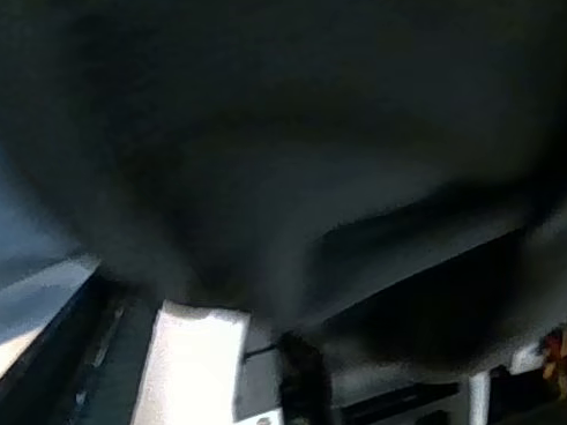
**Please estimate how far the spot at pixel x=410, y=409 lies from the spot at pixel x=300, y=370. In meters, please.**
about 0.11 m

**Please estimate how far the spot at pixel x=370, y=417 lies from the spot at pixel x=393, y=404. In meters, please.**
about 0.02 m

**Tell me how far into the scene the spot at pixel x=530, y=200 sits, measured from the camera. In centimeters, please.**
about 10 cm

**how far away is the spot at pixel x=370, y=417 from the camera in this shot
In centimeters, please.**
about 64 cm

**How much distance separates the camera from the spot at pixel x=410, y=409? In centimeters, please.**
about 64 cm

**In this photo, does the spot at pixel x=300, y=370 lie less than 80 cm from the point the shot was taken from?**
yes

